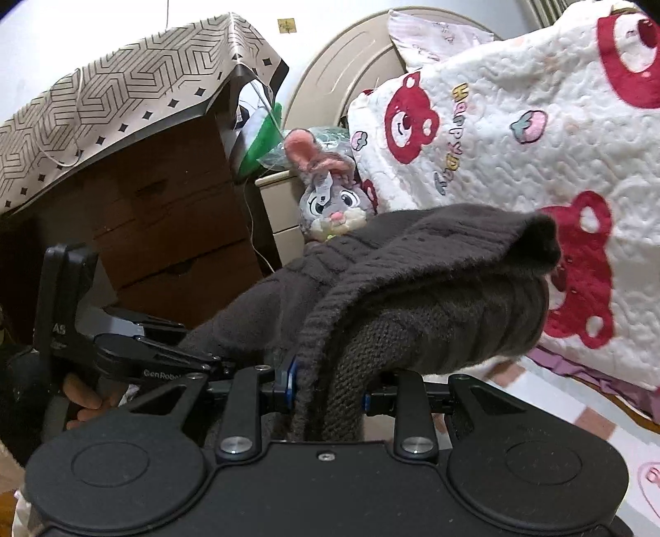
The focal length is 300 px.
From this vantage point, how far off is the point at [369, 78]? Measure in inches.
The point at [369, 78] sits 41 in from the camera.
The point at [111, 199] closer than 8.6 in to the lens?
No
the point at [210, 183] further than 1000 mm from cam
No
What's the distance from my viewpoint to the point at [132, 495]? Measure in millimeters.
Measured from the camera, the point at [132, 495] is 38 mm away.
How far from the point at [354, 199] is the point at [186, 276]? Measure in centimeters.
In the real scene, the point at [186, 276] and the point at [354, 199] are separated by 44 cm, point to point.
